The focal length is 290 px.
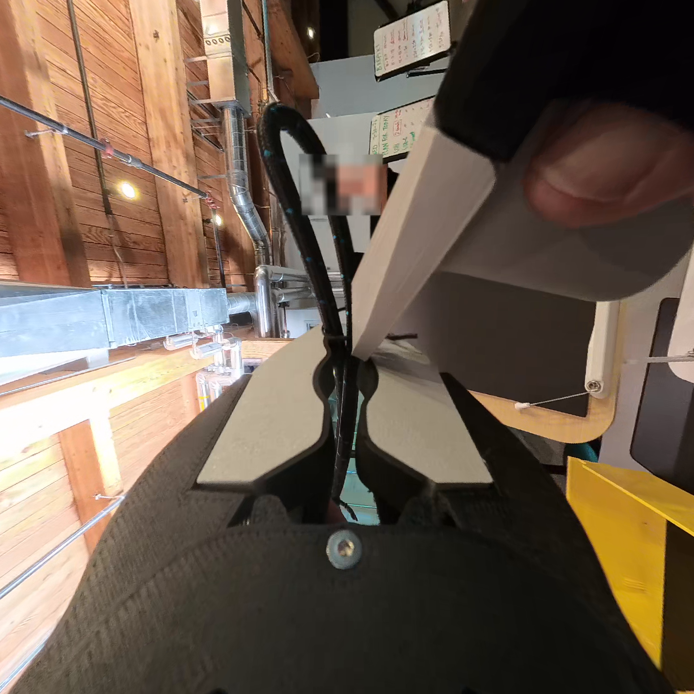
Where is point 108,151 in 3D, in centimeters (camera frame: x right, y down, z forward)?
(-146.1, -120.0, 178.4)

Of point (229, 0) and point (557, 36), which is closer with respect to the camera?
point (557, 36)

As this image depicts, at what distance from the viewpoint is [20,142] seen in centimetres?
164.1

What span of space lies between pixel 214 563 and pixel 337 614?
21 millimetres

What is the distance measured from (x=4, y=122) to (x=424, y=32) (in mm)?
2283

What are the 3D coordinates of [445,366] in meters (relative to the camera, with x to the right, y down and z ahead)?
(0.157, 0.031, 0.466)

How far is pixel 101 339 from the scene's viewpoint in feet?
4.93

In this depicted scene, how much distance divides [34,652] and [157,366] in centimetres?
199.9

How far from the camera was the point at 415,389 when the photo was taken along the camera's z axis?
0.09 m

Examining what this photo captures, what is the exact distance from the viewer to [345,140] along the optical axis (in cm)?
420.2

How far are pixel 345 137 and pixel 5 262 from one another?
13.258 feet

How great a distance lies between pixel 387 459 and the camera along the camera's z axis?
0.220ft

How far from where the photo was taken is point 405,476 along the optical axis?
6.5cm

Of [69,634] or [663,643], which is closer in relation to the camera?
[69,634]

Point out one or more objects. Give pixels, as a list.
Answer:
- black braided HDMI cable [275,157]

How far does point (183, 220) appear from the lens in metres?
2.88

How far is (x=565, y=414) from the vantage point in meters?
0.34
